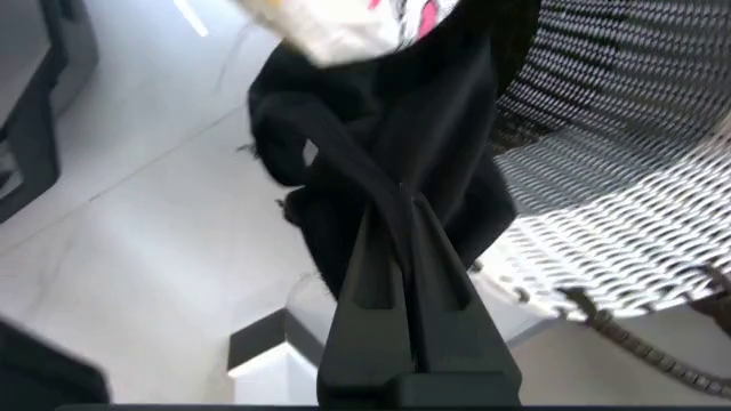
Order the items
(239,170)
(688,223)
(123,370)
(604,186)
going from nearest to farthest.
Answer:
(688,223)
(604,186)
(239,170)
(123,370)

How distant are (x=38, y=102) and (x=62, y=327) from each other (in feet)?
1.943

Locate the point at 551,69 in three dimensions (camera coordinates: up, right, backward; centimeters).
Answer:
(20.9, 28.9, -56.3)

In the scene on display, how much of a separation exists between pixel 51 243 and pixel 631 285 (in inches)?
32.12

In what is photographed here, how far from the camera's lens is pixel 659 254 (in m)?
0.322

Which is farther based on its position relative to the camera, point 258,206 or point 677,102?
point 258,206

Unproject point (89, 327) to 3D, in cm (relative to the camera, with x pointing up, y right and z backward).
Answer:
(-24.4, -54.5, -72.4)

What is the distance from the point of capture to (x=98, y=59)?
50.5cm

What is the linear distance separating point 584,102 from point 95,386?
0.623m

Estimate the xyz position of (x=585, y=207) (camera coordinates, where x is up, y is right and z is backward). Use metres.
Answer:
(-0.002, 0.240, -0.395)

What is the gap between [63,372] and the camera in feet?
0.658

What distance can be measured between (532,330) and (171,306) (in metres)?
0.968

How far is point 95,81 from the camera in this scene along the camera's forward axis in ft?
1.698

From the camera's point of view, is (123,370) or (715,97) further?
(123,370)

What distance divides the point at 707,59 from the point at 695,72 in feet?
0.052

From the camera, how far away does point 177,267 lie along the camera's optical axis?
0.714 metres

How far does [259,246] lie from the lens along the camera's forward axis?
730mm

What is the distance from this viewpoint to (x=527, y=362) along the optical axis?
40.79 inches

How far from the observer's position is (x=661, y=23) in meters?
0.428

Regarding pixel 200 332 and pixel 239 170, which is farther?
pixel 200 332

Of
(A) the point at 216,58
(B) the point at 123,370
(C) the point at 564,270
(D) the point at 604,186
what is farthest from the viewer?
(B) the point at 123,370

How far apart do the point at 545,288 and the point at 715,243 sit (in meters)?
0.199

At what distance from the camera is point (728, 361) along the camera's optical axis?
836 mm
